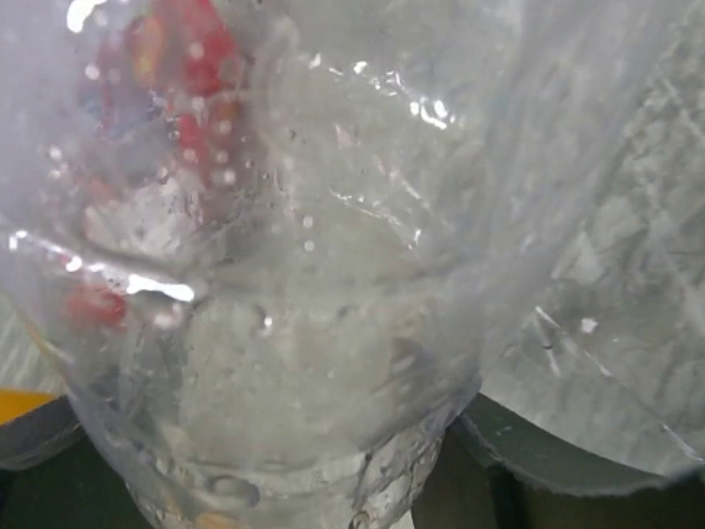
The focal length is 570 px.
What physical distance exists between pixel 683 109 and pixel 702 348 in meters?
0.09

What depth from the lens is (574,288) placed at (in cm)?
23.5

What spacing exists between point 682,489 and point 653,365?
0.644 ft

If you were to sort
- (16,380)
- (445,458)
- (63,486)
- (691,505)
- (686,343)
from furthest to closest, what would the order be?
(16,380) > (686,343) > (445,458) > (63,486) > (691,505)

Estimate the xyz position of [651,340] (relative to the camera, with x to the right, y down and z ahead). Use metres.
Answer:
(0.111, 0.028, 0.216)

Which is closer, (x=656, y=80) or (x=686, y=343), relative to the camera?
(x=686, y=343)

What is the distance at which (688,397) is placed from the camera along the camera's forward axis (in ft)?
0.68

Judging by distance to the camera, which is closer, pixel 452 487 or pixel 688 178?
pixel 452 487

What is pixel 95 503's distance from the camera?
0.274 ft

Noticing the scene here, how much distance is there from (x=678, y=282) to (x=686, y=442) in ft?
0.19

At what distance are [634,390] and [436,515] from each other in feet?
0.48

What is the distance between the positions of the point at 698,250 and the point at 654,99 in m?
0.06

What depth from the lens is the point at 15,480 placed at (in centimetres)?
6.1

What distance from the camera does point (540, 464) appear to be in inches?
2.78

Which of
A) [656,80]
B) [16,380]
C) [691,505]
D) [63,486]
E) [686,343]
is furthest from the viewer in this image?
[16,380]

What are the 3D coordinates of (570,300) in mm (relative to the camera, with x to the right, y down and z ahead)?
(88, 15, 234)

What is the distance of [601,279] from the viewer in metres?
0.23

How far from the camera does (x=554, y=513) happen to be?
0.05 m

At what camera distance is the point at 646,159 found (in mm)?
230

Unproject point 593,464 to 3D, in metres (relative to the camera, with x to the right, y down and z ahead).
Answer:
(0.031, 0.026, 0.073)

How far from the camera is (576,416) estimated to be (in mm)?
225

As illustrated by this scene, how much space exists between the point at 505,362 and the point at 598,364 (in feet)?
0.12
